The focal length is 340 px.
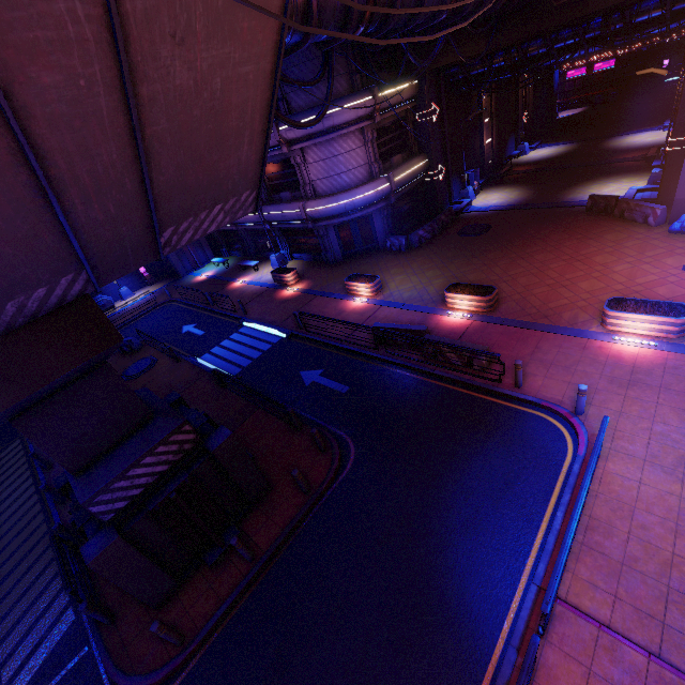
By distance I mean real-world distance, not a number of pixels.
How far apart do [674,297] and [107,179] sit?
17689 mm

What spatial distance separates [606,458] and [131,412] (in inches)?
472

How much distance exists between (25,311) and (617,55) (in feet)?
246

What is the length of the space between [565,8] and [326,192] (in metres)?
14.3

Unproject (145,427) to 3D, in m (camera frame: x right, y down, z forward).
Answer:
(-4.94, 2.13, 8.57)

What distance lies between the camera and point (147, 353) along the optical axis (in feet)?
70.8

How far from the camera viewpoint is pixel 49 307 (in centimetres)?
643

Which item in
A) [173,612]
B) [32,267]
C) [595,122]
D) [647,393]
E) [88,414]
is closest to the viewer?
[32,267]

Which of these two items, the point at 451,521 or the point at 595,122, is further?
the point at 595,122

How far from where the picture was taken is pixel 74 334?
270 inches

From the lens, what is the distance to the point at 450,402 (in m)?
11.9

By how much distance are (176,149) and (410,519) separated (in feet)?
32.4

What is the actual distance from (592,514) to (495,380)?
475cm

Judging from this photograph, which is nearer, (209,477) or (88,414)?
(88,414)

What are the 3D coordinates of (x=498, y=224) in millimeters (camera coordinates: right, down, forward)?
(10273, -7802, 22594)

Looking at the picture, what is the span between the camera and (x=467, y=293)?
50.6 feet

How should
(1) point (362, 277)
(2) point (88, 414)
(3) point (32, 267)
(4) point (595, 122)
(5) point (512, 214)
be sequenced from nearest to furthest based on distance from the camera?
(3) point (32, 267) → (2) point (88, 414) → (1) point (362, 277) → (5) point (512, 214) → (4) point (595, 122)

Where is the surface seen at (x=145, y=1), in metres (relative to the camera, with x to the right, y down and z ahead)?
(-2.36, -4.08, 4.10)

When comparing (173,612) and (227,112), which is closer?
(227,112)

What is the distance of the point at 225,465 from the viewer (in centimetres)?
949

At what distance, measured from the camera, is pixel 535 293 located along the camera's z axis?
1530 cm

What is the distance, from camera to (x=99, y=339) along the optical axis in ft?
23.5

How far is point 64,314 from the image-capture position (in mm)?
6676
